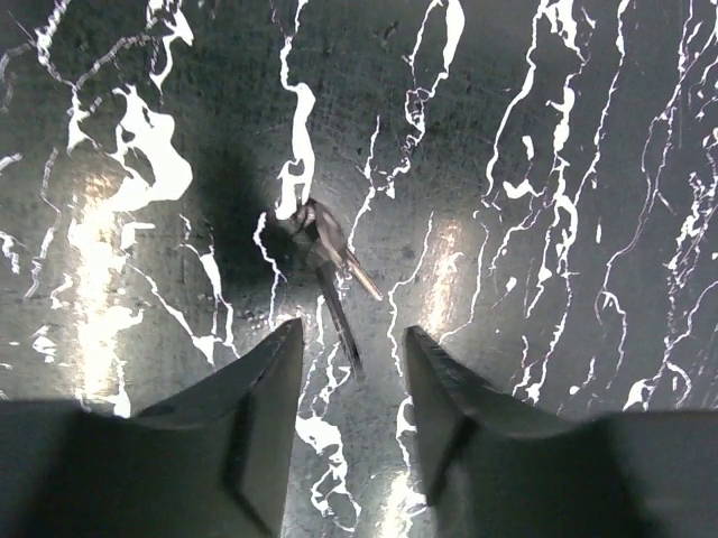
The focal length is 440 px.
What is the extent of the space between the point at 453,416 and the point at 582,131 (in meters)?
0.190

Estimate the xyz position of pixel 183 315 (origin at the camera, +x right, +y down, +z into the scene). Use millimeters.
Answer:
(-70, 17, 173)

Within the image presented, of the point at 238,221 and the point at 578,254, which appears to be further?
the point at 578,254

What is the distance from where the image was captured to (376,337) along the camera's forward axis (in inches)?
8.08

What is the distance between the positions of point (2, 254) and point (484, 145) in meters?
0.192

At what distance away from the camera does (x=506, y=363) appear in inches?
9.32

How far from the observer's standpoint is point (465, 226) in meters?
0.206

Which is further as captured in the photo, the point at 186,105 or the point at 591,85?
the point at 591,85

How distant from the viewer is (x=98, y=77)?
14.4 centimetres

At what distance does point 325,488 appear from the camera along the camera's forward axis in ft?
0.717

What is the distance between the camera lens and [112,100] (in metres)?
0.147

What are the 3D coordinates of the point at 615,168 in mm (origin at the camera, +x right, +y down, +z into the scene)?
(133, -55, 227)

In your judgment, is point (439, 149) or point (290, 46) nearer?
point (290, 46)

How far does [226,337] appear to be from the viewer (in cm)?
18.1

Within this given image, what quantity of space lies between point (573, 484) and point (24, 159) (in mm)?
176

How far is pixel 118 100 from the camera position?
0.483ft

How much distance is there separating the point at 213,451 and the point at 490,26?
195mm

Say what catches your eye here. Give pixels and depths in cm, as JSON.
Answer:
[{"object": "single loose key", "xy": [325, 252], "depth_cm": 18.5}]
